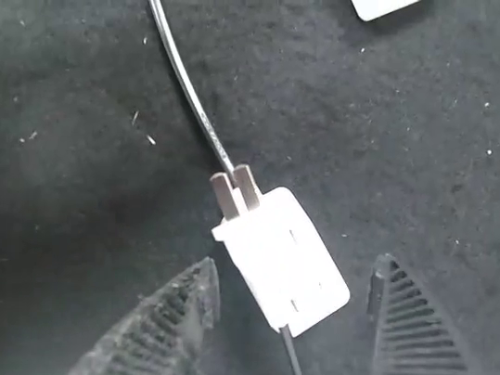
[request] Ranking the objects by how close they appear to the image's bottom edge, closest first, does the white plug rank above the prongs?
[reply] yes
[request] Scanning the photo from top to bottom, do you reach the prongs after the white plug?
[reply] no
